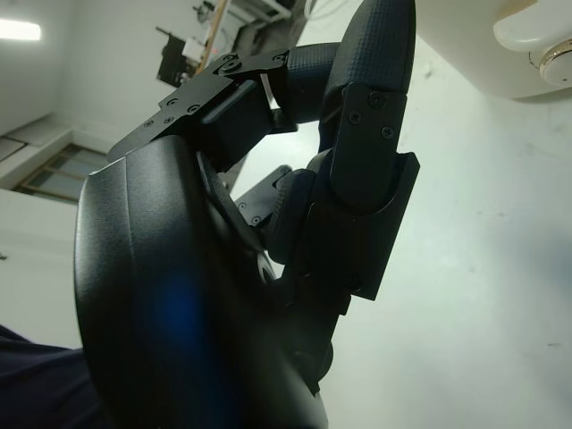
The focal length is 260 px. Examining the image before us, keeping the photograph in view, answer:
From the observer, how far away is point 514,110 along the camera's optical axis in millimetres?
150

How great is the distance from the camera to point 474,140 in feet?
0.55

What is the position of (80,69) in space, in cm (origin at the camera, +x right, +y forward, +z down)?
(-226.6, 299.6, -157.7)

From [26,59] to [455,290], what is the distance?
3.87 metres

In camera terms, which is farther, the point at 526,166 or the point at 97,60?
the point at 97,60

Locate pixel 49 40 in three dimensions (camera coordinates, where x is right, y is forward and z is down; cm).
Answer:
(-239.4, 268.9, -173.7)

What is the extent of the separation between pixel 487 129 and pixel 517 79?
3.7cm

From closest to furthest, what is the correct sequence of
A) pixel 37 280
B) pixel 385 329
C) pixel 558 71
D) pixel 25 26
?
pixel 558 71, pixel 385 329, pixel 37 280, pixel 25 26

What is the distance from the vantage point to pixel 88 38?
286.7 centimetres

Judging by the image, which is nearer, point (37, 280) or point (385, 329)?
point (385, 329)

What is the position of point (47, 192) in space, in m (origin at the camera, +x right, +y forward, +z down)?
(-2.281, 2.592, -0.145)

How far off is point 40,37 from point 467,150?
385.9cm

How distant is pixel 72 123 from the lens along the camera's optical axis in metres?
3.27

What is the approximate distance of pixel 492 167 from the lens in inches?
6.05

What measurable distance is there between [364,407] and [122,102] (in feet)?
12.71

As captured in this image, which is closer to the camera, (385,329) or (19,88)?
(385,329)

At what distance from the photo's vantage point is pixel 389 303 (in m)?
0.19

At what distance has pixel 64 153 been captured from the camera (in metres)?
3.10

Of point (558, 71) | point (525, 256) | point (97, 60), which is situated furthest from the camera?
point (97, 60)

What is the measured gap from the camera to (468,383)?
13.8cm

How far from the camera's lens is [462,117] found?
0.583 ft

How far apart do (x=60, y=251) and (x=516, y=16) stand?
107.61 inches

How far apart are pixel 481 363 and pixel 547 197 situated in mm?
90
